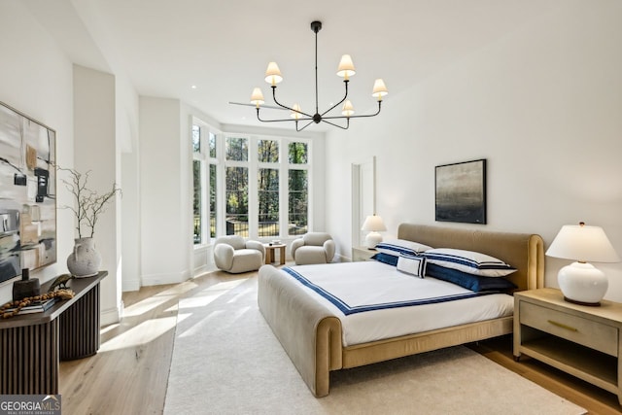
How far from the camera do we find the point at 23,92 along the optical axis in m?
2.29

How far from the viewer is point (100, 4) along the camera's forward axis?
263 centimetres

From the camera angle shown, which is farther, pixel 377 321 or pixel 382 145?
pixel 382 145

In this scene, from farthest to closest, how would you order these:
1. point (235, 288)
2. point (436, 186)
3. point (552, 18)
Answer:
point (235, 288) → point (436, 186) → point (552, 18)

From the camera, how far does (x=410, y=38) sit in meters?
3.19

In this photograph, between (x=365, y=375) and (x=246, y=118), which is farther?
(x=246, y=118)

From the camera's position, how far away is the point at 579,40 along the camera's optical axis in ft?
8.50

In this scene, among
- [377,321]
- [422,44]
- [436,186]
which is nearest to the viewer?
[377,321]

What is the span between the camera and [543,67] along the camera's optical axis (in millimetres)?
2855

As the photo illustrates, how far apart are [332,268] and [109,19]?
3.37 metres

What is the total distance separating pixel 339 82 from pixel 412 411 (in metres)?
3.85

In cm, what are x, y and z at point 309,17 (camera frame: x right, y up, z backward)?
(-1, 173, -284)

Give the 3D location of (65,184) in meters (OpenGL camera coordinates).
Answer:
(-2.41, 0.23, -3.05)

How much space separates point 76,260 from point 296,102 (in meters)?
3.82

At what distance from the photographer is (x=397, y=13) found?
2766mm

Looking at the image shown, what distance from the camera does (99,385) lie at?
2.34 m

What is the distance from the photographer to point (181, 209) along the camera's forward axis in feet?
17.3

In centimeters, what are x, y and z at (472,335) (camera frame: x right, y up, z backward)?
(138, -109, -265)

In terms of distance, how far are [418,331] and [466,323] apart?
51 cm

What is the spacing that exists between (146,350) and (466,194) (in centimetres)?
374

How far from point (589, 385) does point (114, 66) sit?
5.23 metres

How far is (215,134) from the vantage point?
6.73 metres

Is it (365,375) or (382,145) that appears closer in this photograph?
(365,375)
